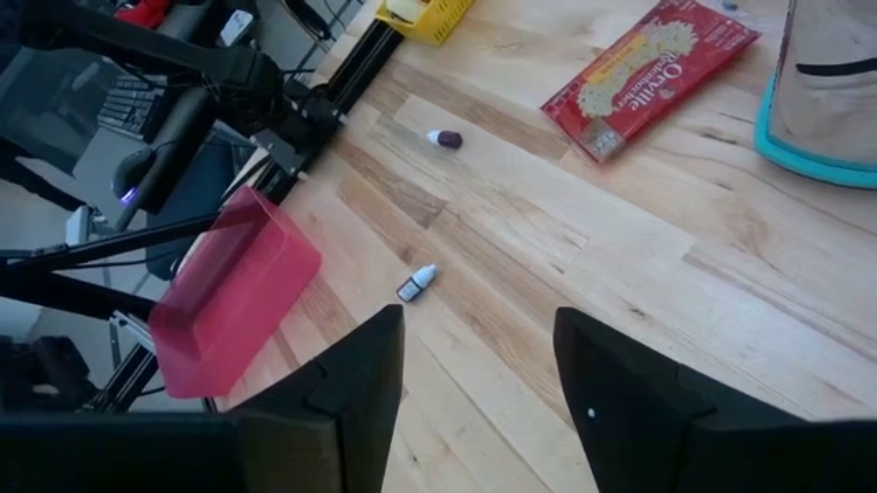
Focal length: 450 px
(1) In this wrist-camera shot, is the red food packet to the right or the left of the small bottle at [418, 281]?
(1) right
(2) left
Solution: 1
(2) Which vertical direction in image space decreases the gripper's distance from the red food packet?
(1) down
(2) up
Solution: 2
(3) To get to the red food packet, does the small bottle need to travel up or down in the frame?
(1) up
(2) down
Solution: 1
